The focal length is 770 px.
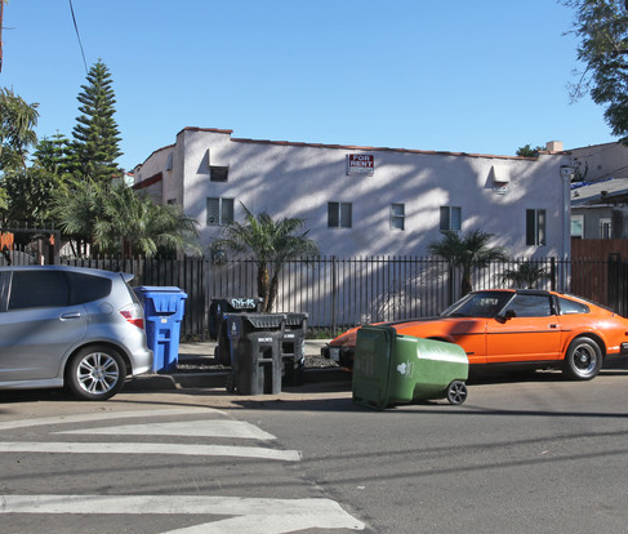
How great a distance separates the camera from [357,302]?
20315 millimetres

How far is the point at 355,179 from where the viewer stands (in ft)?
68.1

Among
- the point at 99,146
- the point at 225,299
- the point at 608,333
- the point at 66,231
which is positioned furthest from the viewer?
the point at 99,146

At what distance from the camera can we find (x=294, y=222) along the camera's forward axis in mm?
18492

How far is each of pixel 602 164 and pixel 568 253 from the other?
2285cm

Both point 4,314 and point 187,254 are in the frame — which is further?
point 187,254

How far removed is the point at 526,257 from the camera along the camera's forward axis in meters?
22.2

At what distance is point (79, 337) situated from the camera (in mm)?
9700

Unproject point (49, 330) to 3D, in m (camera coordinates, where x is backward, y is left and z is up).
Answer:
(-9.58, 3.28, -0.79)

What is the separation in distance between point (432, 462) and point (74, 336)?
5.03 m

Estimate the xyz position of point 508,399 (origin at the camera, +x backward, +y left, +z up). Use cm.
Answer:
(-1057, -267, -181)

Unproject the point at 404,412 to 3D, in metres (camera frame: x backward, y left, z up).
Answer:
(-9.44, -1.10, -1.77)

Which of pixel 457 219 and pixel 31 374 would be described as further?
pixel 457 219

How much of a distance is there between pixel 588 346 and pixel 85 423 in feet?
25.8

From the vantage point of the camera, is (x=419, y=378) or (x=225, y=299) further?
(x=225, y=299)

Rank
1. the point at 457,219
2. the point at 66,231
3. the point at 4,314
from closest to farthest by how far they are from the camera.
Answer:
the point at 4,314
the point at 66,231
the point at 457,219

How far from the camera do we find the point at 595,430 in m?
8.26

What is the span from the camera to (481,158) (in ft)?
72.1

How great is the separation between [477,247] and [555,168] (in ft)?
16.0

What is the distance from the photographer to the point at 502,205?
22113 millimetres

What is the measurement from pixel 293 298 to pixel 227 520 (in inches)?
574

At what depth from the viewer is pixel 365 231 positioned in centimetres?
2086

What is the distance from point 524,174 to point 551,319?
36.9 ft
